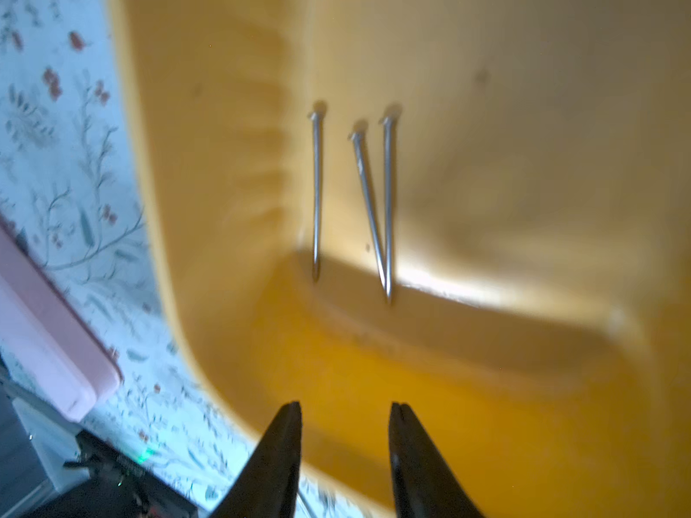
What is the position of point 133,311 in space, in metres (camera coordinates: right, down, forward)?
(-0.170, 0.039, 0.237)

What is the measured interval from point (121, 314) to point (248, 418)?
0.677 feet

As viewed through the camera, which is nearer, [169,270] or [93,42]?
[169,270]

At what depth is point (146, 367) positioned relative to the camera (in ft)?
0.854

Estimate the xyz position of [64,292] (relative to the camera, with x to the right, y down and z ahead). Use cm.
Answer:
(-26.0, 2.9, 27.3)

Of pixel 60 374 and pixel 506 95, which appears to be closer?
pixel 506 95

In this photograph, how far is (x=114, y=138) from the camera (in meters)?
0.175

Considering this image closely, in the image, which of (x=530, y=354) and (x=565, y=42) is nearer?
(x=565, y=42)

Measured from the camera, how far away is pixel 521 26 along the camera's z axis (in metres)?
0.085

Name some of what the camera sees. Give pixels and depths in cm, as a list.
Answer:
- storage box (529, 134): 9.4 cm

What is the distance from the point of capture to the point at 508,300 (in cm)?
11.5

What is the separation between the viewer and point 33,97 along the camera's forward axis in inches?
7.54

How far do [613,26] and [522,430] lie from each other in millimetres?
122

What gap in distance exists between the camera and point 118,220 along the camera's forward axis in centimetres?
20.2

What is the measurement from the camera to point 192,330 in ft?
0.348

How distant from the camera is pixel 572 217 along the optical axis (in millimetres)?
97

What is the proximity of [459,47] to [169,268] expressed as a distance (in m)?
0.115

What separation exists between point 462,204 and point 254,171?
0.083 meters
